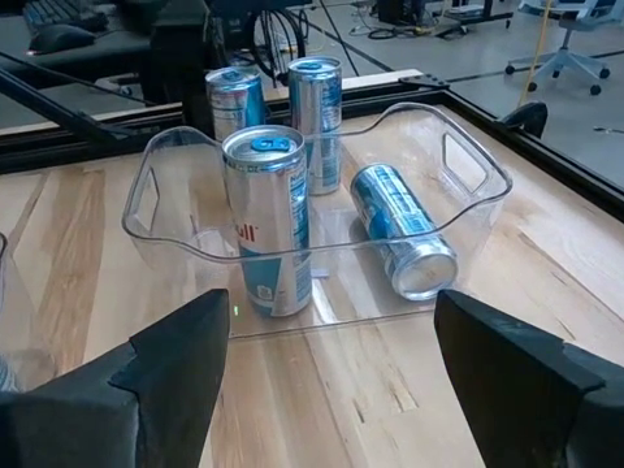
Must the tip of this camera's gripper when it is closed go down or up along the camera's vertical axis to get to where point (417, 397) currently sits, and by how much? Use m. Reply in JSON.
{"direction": "down", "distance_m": 0.086}

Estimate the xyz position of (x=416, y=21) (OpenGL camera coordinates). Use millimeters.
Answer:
(1210, 2471, -4973)

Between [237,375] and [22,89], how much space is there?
1.478 feet

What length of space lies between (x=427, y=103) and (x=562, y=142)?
7.385ft

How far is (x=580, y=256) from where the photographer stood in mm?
380

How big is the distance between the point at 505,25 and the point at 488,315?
18.480 ft

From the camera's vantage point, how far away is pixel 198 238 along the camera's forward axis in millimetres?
419

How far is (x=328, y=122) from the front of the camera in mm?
423

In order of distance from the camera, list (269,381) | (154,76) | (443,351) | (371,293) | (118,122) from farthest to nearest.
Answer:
(154,76), (118,122), (371,293), (269,381), (443,351)

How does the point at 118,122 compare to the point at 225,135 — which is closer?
the point at 225,135

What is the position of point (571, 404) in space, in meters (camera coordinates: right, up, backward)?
(0.038, -0.025, -0.063)

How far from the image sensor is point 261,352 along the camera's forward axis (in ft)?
1.005

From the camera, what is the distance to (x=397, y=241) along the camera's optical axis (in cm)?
29.4

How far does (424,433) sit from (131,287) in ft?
0.856

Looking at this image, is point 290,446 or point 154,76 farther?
point 154,76

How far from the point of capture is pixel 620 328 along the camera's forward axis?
316 millimetres

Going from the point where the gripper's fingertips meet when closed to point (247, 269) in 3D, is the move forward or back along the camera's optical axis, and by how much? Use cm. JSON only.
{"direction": "forward", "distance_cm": 18.9}

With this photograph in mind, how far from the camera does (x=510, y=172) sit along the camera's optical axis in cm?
49.8

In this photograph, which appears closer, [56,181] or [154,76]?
[56,181]

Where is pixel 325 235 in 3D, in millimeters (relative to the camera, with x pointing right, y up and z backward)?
(13, -2, -416)

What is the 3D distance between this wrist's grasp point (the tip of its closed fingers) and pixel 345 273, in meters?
0.263

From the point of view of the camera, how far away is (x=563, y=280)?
357mm

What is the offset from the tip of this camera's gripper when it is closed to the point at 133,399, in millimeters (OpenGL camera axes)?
(-30, -4, 53)

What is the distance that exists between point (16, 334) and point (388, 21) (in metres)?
5.590

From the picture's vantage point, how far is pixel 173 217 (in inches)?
17.74

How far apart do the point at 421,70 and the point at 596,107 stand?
1.337 meters

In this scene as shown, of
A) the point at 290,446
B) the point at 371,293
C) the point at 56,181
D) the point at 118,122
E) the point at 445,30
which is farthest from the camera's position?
the point at 445,30
